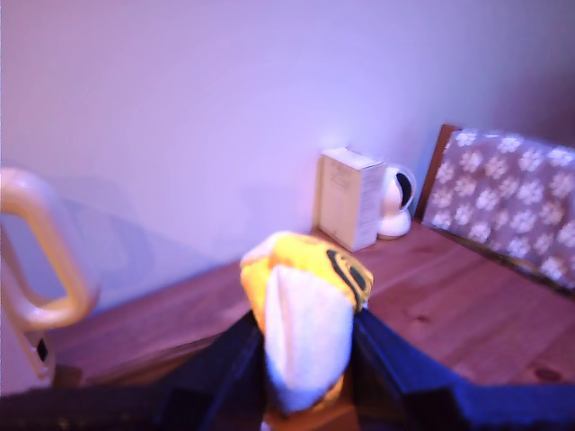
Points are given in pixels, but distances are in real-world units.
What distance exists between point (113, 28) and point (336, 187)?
0.371m

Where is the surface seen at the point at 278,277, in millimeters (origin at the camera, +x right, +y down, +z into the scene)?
(-3, 16, 112)

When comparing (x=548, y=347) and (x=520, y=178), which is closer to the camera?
(x=548, y=347)

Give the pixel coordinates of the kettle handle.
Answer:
(40,256)

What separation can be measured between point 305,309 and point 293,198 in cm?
53.2

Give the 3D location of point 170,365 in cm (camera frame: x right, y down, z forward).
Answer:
(-12.8, 15.6, 43.5)

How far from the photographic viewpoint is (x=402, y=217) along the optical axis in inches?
25.58

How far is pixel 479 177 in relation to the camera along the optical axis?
2.180 feet

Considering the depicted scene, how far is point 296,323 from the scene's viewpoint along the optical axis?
3.97 inches

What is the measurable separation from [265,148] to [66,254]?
0.297 meters

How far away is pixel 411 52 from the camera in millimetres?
615

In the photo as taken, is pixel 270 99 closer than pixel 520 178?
Yes

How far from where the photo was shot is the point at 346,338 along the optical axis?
4.18 inches

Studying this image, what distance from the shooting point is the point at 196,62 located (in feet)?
1.428

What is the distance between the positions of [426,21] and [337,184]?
272 millimetres

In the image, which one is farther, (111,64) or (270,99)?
(270,99)

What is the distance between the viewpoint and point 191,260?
0.564m

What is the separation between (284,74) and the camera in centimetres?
50.7
